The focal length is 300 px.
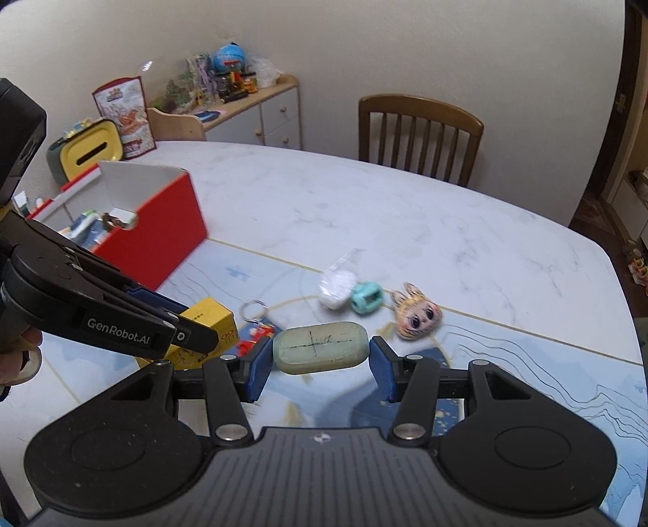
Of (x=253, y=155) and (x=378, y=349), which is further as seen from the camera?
(x=253, y=155)

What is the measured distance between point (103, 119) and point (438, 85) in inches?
42.05

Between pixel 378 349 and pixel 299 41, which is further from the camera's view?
pixel 299 41

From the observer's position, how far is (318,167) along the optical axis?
0.56 m

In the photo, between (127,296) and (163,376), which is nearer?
(163,376)

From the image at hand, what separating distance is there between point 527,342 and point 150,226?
0.46 meters

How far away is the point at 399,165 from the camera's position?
1100 millimetres

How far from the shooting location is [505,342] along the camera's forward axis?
288 mm

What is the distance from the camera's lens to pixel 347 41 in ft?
2.93

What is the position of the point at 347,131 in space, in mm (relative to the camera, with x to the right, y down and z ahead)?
(110, -582, 1167)

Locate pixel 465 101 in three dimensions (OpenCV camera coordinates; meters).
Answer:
(0.527, -0.618, 0.891)

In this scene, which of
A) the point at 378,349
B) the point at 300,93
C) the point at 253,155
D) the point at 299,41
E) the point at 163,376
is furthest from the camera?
the point at 300,93

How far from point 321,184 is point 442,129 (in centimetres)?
68.6

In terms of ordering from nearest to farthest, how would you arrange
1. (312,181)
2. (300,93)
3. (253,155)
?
(312,181) < (253,155) < (300,93)

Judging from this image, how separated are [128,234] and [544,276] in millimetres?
543

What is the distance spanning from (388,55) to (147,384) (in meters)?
1.19

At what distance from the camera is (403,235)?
41.5cm

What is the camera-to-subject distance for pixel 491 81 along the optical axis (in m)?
0.79

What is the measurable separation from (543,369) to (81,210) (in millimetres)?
744

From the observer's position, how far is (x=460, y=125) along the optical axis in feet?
2.78

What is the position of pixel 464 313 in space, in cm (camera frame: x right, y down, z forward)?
(16.4, 4.9, 31.8)

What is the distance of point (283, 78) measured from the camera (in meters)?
1.05

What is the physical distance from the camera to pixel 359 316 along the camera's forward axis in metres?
0.32
